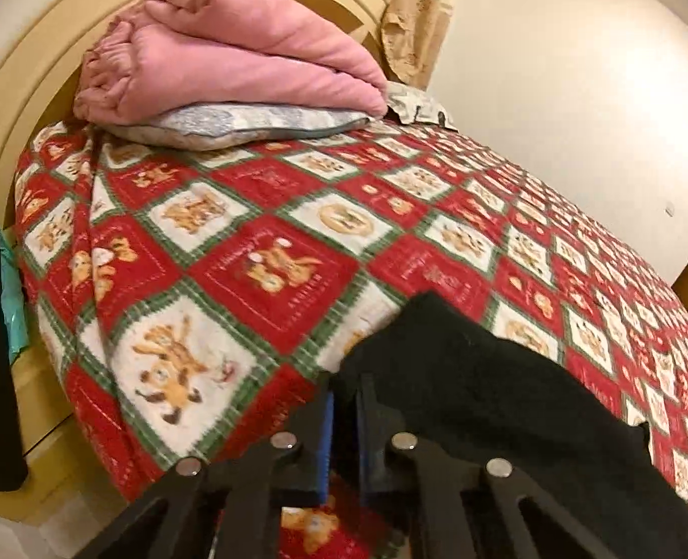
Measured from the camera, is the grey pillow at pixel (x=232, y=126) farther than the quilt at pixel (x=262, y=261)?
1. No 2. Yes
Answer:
2
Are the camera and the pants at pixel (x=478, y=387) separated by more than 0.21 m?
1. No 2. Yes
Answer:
1
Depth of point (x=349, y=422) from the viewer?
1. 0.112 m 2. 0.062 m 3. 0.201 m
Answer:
1
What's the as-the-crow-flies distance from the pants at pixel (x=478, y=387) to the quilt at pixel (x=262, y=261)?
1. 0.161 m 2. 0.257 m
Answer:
1
